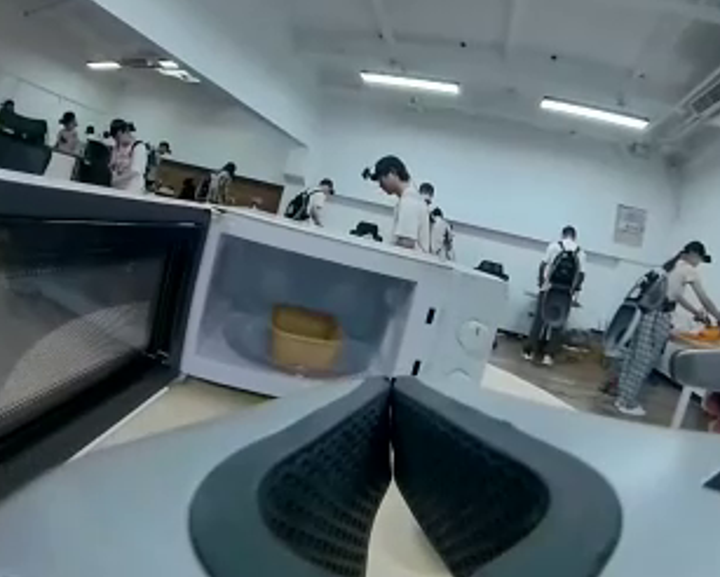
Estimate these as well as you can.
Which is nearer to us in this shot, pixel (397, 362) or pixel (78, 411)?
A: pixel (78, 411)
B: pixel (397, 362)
A
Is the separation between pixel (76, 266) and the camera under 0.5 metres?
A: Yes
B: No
A
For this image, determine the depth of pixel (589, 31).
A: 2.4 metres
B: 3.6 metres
A
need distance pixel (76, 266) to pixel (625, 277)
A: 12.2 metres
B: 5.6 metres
B
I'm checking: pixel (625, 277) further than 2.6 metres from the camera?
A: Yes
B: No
A
